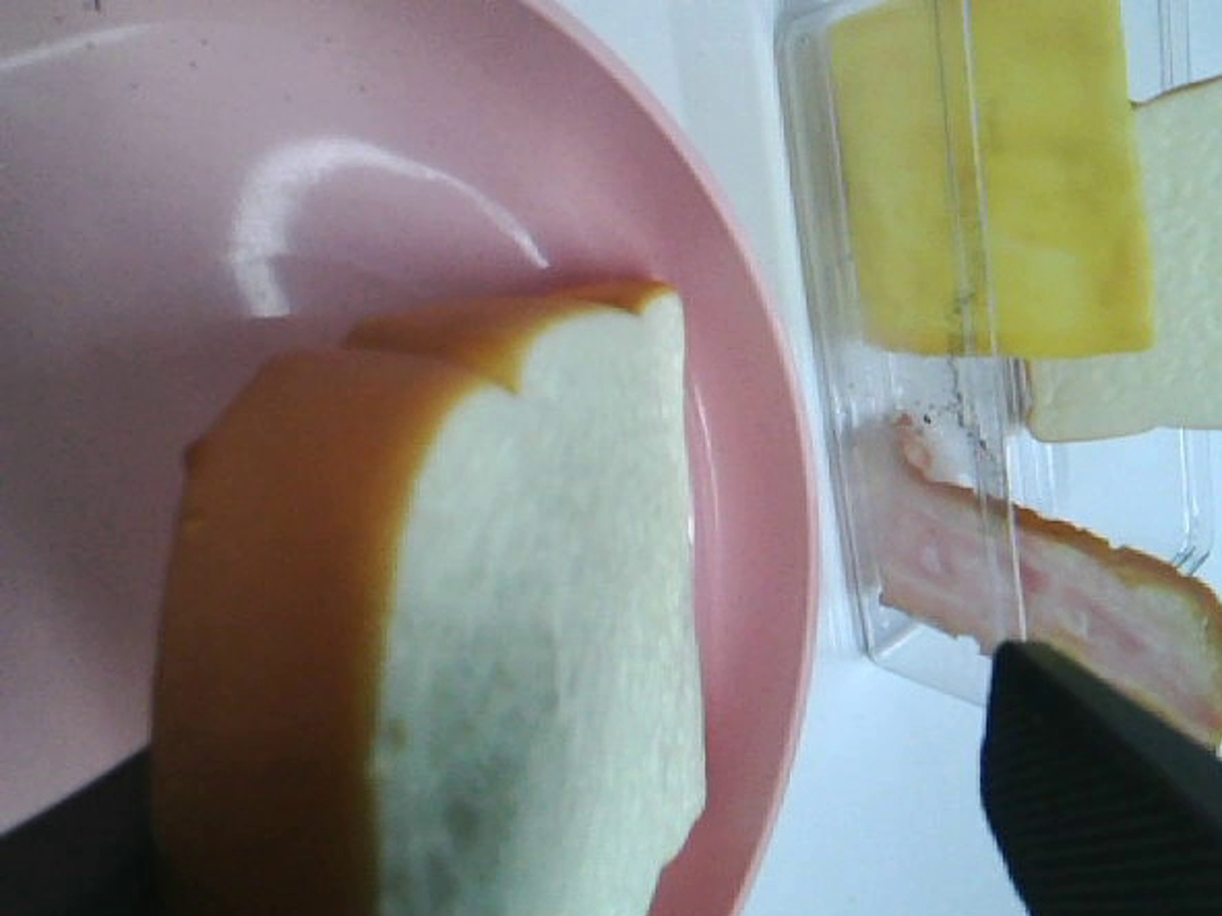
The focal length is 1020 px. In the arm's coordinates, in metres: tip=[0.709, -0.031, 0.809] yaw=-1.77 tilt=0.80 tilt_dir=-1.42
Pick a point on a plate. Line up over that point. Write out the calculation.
Plate: pixel (236, 176)
Going straight down, the gripper lands at: (344, 598)
Error right in the image ≈ -0.017 m
Error up in the image ≈ 0.067 m
Image right, in the arm's axes = (cos(yaw), sin(yaw)) = (cos(-1.77), sin(-1.77)) = (-0.198, -0.980)
Image up, in the arm's axes = (-sin(yaw), cos(yaw)) = (0.980, -0.198)
Move = error right · image right + error up · image up = -0.017 · (-0.198, -0.980) + 0.067 · (0.980, -0.198) = (0.069, 0.003) m
New position = tip + move = (0.709, -0.031) + (0.069, 0.003) = (0.778, -0.028) m
Distance to move = √(0.069² + 0.003²) = 0.069 m
Lined up before the move (within 0.02 m)? 0.069 ≥ 0.02, so no
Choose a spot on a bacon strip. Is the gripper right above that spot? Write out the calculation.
Bacon strip: pixel (1138, 621)
Going straight down, the gripper lands at: (344, 598)
Error right in the image ≈ 0.141 m
Error up in the image ≈ -0.014 m
Image right, in the arm's axes = (cos(yaw), sin(yaw)) = (cos(-1.77), sin(-1.77)) = (-0.198, -0.980)
Image up, in the arm's axes = (-sin(yaw), cos(yaw)) = (0.980, -0.198)
Move = error right · image right + error up · image up = 0.141 · (-0.198, -0.980) + (-0.014) · (0.980, -0.198) = (-0.042, -0.135) m
New position = tip + move = (0.709, -0.031) + (-0.042, -0.135) = (0.667, -0.166) m
Distance to move = √((-0.042)² + (-0.135)²) = 0.141 m
Lined up (within 0.02 m)? 0.141 ≥ 0.02, so no
